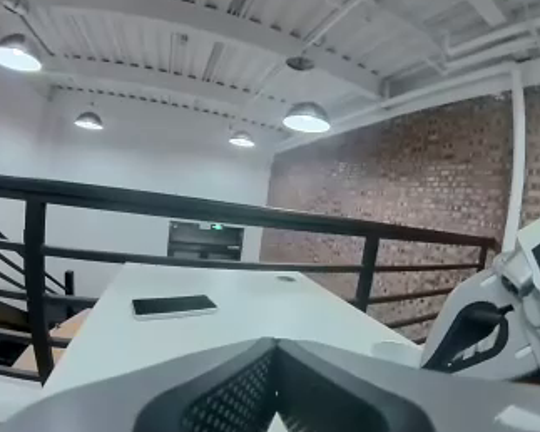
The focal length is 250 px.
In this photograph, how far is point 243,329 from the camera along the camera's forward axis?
0.44 metres

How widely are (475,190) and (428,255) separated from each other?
2.716 ft

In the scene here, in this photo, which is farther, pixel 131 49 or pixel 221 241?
pixel 221 241

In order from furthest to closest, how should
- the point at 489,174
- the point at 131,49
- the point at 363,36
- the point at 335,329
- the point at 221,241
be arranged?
the point at 221,241, the point at 131,49, the point at 363,36, the point at 489,174, the point at 335,329

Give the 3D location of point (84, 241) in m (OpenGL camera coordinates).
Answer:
(-3.885, -0.549, -4.598)

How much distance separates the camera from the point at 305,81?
3688mm

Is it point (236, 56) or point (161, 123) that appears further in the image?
point (161, 123)

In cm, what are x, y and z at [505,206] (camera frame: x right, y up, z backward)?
(203.6, 7.6, -170.5)

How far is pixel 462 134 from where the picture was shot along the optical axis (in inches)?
83.72

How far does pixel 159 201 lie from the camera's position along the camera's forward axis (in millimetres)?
807

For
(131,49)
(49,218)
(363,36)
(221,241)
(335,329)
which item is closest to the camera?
(335,329)

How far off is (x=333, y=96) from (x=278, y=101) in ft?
3.76

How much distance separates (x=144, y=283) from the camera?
1.873 feet

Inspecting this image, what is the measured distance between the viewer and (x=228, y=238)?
21.514 ft

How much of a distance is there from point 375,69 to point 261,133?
334.3 centimetres

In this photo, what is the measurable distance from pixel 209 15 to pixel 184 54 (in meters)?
1.26

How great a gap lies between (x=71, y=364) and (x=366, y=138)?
12.769 feet

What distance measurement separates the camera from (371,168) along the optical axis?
3355mm

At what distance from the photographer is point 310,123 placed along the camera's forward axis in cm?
257.2

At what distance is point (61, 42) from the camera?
2728 mm

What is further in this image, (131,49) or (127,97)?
(127,97)

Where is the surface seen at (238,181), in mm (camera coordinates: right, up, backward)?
(-735, 794, -5765)

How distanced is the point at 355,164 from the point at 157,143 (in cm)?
397.3
